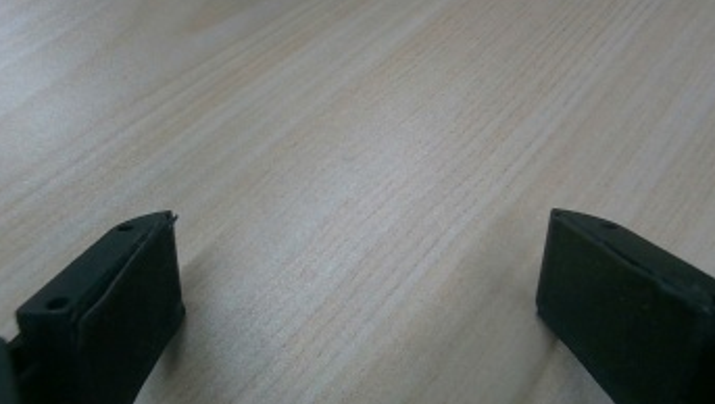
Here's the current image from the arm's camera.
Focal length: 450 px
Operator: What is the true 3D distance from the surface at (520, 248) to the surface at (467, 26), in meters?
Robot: 0.080 m
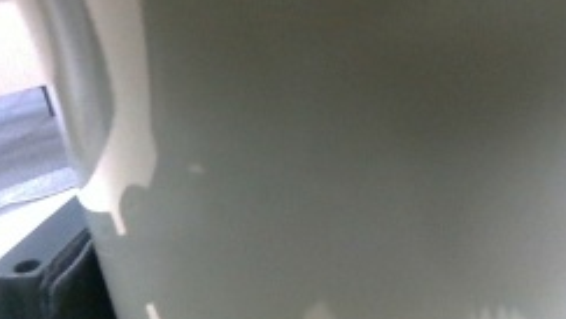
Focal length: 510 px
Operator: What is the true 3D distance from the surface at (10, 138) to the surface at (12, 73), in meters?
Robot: 0.687 m
